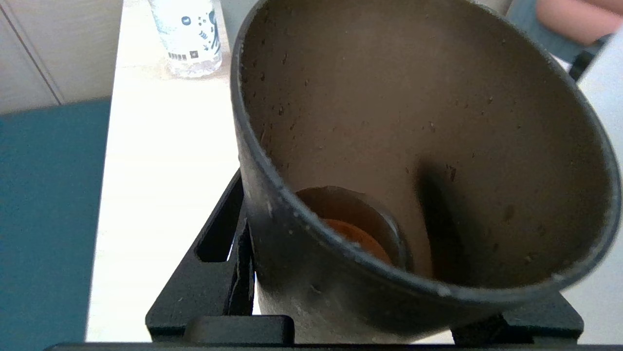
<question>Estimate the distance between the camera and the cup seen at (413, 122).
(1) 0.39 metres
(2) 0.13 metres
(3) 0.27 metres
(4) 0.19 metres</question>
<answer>2</answer>
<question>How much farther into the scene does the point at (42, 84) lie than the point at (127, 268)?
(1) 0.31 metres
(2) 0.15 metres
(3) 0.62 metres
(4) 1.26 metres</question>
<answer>3</answer>
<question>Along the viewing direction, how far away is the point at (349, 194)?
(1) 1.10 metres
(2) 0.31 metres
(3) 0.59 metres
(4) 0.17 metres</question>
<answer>4</answer>
